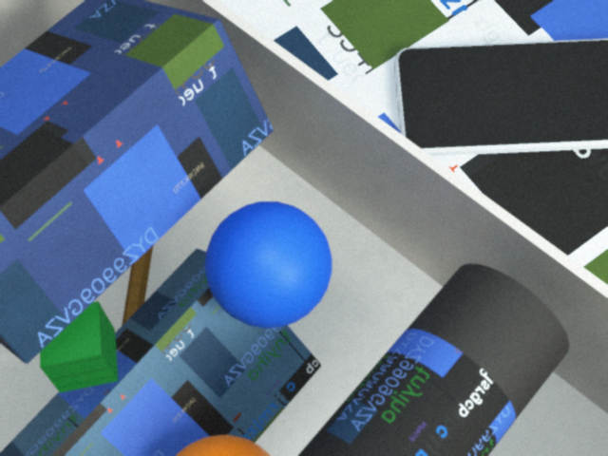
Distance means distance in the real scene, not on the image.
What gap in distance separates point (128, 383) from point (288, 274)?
0.09 meters

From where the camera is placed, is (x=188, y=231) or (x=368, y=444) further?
(x=188, y=231)

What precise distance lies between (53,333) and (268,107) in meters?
0.17

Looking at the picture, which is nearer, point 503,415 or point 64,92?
point 503,415

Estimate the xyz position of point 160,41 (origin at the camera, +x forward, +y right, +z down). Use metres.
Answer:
(0.429, -0.063, -0.082)

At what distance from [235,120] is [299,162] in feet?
0.35

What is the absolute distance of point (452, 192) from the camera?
1.451 feet

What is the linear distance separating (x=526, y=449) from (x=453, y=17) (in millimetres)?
269

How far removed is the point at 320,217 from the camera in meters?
0.56

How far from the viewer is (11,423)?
514 mm

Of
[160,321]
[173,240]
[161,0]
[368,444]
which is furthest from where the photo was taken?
[173,240]

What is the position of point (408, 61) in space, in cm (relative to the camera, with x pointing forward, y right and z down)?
(59.0, 6.3, -10.1)

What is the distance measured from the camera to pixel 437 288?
0.54 metres

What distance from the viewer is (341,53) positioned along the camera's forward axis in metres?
0.60

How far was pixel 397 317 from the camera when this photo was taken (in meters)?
0.53

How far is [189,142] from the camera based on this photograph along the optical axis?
1.424 feet

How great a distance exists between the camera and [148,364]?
1.457 feet
